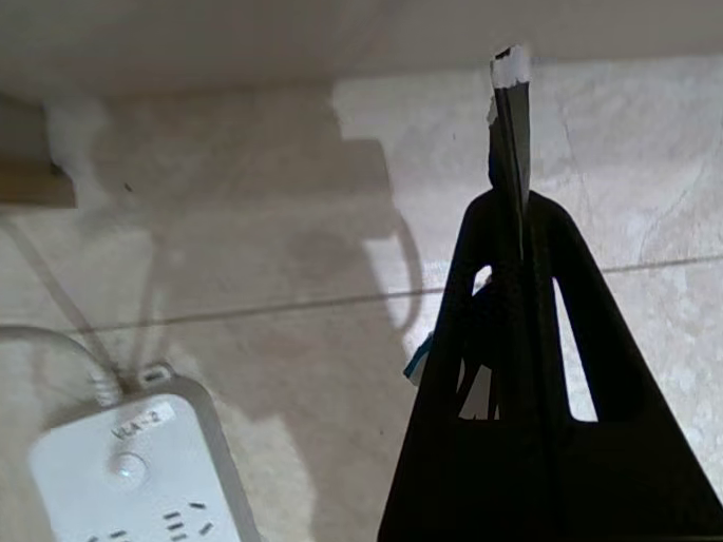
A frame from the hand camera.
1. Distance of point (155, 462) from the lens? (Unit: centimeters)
About 37.7 cm.
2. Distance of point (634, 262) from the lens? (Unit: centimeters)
About 40.4 cm.
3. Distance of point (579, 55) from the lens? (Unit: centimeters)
About 35.9 cm.
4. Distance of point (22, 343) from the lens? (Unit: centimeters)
About 40.4 cm.
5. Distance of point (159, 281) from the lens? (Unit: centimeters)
About 40.4 cm.
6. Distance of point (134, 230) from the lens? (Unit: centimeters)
About 40.1 cm.
